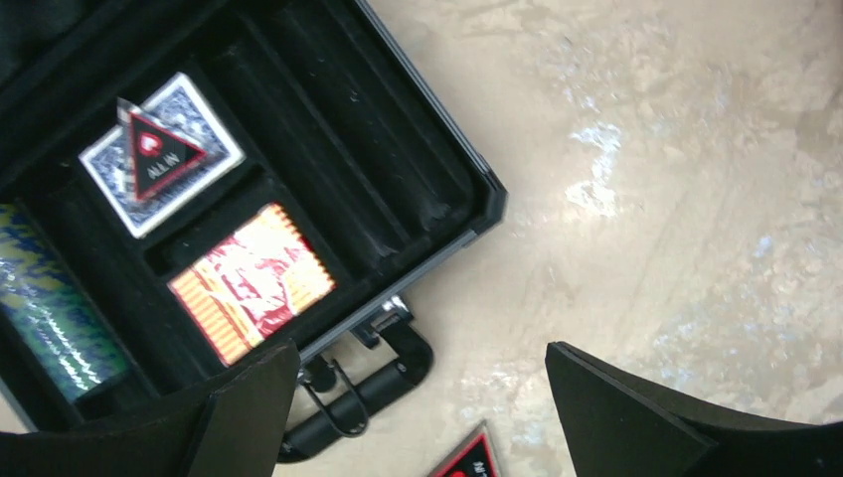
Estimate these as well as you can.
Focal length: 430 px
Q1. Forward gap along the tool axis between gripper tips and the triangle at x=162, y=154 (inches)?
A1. about 6.0 in

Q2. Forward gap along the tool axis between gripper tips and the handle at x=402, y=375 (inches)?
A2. about 2.5 in

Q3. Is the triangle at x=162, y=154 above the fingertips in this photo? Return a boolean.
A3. true

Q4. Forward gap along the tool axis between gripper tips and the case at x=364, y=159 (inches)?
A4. about 6.3 in

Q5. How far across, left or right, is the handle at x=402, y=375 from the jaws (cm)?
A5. 1.4 cm to the left

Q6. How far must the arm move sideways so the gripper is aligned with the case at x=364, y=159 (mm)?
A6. 37 mm to the left

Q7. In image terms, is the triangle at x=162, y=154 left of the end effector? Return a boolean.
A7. true

